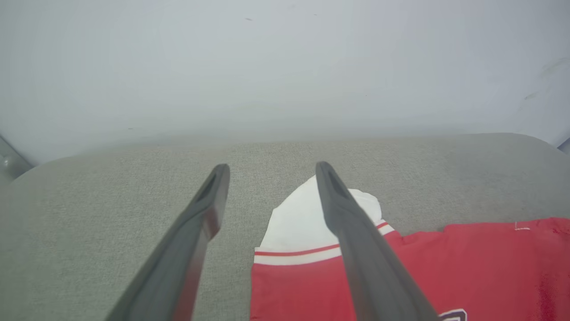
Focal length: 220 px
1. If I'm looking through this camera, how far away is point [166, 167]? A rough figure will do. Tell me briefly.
Estimated at 33 centimetres.
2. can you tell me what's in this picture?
a red and white piece of clothing, maybe a jersey, lies on a grey surface in front of a pale wall, with two dark gripper fingers reaching in from the bottom.
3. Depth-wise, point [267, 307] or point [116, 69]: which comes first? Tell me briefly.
Looks like point [267, 307].
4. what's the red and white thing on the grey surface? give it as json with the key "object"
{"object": "piece of clothing"}
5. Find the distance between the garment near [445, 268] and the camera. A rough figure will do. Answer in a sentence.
It's 24 centimetres away.
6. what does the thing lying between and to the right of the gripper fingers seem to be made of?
some kind of fabric
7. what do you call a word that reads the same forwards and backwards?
it's called a palindrome.
